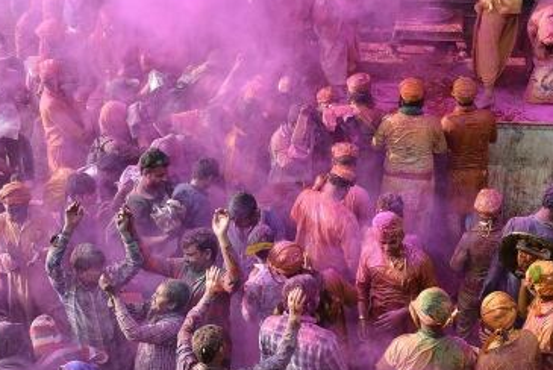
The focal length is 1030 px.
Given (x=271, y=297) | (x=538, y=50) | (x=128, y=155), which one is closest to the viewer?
(x=271, y=297)

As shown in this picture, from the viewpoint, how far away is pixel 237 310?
6250 millimetres

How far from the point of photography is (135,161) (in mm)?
7465

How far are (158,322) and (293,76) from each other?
383cm

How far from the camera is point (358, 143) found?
25.5 feet

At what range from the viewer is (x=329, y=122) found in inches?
300

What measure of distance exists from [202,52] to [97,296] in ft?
15.8

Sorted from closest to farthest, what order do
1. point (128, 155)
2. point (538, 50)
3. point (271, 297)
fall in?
1. point (271, 297)
2. point (128, 155)
3. point (538, 50)

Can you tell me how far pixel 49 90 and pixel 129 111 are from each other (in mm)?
679

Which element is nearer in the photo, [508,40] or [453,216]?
[453,216]

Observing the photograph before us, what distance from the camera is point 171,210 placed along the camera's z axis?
6.41 meters

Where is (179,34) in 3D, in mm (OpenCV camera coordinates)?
(-964, -1498, 10354)

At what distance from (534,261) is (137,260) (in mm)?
2268

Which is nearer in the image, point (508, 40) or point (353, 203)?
point (353, 203)

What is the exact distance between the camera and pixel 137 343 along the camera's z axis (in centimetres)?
575

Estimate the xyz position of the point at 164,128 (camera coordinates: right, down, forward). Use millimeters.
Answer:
(-888, -449, 8223)

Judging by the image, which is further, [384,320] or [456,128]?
[456,128]

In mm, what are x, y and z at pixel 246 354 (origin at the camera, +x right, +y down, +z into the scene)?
(-184, 1026, 6226)

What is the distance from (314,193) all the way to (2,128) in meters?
2.63

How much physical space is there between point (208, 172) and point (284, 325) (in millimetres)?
1854

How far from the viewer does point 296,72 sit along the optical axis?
9342 mm

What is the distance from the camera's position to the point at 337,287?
19.5 feet

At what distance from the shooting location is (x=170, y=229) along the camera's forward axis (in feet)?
21.0
